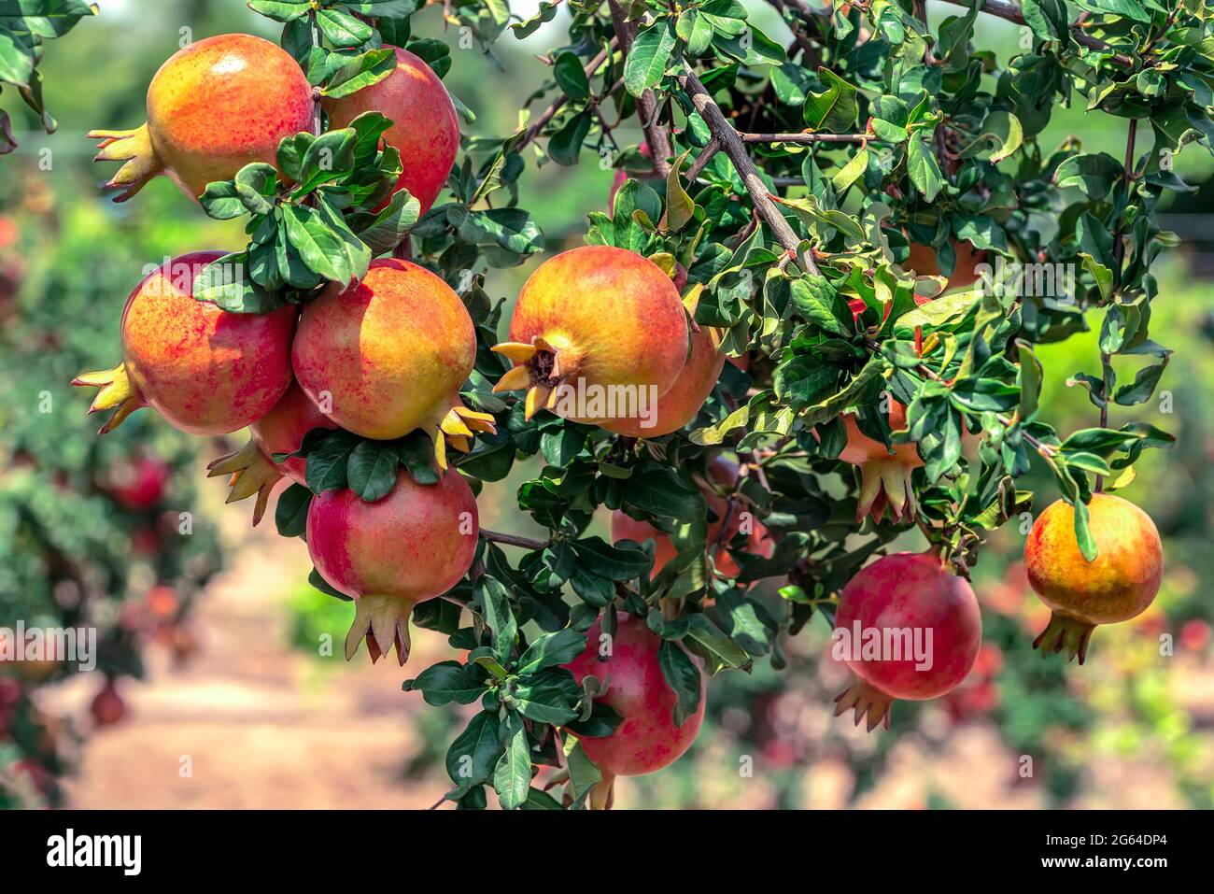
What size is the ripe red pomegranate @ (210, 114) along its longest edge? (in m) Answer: 0.111m
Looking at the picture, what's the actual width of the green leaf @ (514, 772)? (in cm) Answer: 1.8cm
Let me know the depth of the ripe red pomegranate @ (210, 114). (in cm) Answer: 93.8cm
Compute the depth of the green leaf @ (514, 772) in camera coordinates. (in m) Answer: 0.991m
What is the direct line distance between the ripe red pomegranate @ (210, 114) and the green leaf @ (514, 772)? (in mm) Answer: 363mm
